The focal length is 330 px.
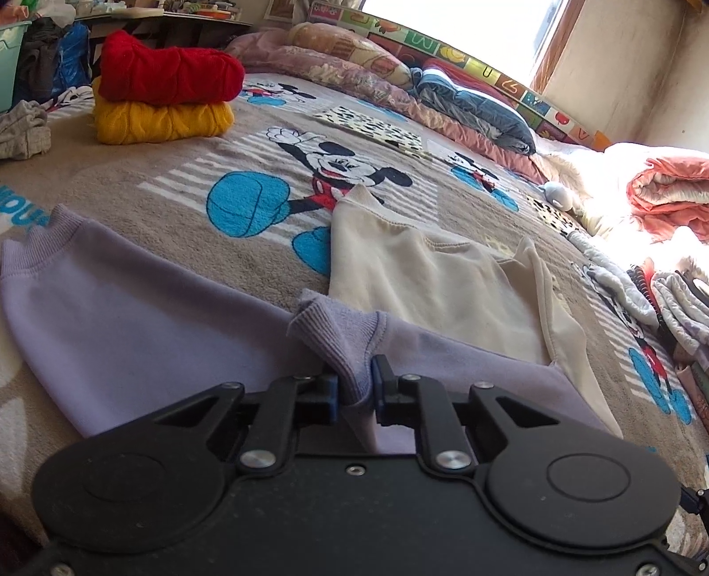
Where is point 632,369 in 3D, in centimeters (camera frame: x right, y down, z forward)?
(40.0, 12.1, 34.1)

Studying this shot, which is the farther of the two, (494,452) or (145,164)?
(145,164)

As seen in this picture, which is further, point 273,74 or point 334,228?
point 273,74

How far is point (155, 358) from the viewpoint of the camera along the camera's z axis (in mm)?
147

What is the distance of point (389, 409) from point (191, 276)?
0.146 m

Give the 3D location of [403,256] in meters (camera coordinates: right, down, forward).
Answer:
(0.042, -0.026, 0.290)

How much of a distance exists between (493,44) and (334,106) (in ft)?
3.928

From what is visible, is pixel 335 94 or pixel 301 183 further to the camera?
pixel 335 94

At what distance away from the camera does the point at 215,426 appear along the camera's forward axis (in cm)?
6.8

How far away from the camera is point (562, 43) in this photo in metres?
1.159

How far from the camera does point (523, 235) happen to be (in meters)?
0.529

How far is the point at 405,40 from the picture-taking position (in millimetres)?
1324

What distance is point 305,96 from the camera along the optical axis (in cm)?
86.3

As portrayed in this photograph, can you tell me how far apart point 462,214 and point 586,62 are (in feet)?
5.753

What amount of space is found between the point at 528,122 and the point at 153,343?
1.909 meters

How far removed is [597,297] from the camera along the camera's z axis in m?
0.481

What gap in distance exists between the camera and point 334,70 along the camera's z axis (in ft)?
3.624
